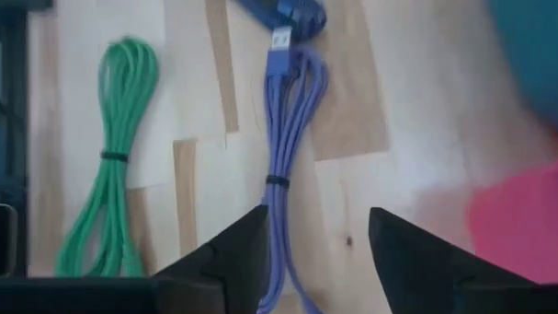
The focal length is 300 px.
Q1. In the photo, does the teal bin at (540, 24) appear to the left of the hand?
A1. no

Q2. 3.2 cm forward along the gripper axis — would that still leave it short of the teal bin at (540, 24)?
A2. yes

